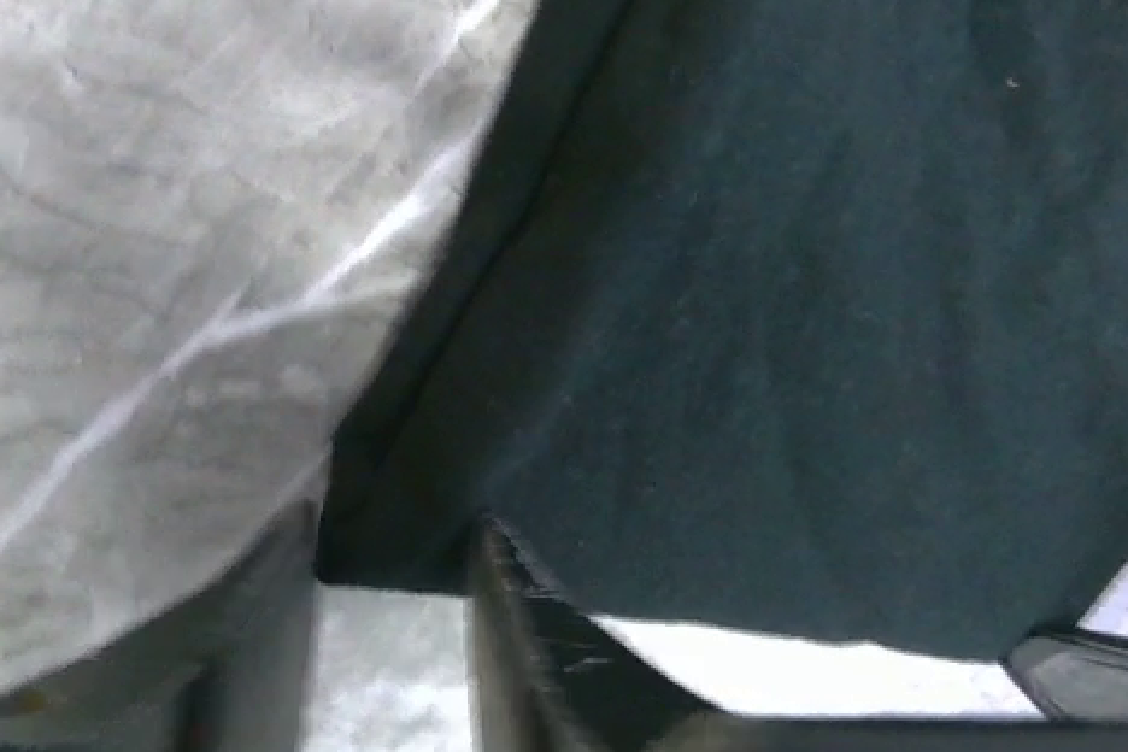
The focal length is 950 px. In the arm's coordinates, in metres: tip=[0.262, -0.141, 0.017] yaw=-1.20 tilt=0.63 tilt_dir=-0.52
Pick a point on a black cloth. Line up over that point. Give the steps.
Black cloth: pixel (806, 331)
Spot straight below the gripper: (375, 512)
Gap right in the picture ≈ 0.087 m
Gap up in the picture ≈ 0.018 m
Picture right, in the arm's axes = (cos(yaw), sin(yaw)) = (cos(-1.20), sin(-1.20)) = (0.362, -0.932)
Picture up, in the arm's axes = (-sin(yaw), cos(yaw)) = (0.932, 0.362)
Move = gap right × picture right + gap up × picture up = 0.087 × (0.362, -0.932) + 0.018 × (0.932, 0.362) = (0.048, -0.075) m
Target = tip + move = (0.262, -0.141) + (0.048, -0.075) = (0.310, -0.216) m
Length of the move = √(0.048² + (-0.075)²) = 0.089 m
Lined up to begin with (within 0.02 m)? 0.089 ≥ 0.02, so no
